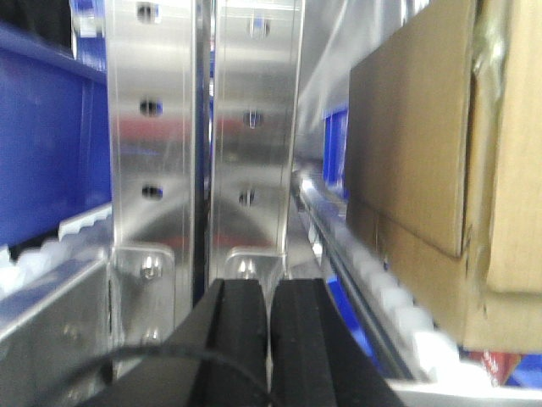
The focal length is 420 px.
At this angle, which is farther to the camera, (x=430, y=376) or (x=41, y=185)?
(x=41, y=185)

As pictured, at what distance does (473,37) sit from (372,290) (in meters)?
0.183

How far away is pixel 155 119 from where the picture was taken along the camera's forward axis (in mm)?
235

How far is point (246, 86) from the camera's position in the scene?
23.5cm

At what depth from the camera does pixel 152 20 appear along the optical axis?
221 millimetres

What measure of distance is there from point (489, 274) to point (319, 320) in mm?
164

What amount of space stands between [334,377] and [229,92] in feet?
0.598

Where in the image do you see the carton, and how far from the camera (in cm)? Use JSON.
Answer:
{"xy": [439, 170], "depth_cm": 23.8}

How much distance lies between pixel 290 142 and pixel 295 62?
0.044 m

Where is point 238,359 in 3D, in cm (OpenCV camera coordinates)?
(-0.4, 3.1, 7.5)

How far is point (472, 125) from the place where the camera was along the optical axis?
22.1cm

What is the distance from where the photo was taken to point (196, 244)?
10.06 inches

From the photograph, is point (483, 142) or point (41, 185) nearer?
point (483, 142)

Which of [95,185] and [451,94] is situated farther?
[95,185]

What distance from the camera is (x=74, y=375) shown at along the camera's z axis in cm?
20.8

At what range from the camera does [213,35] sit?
8.73 inches

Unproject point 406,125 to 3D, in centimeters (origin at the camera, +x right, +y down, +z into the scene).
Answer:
(11.2, -4.6, 32.0)

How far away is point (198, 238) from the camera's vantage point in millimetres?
258
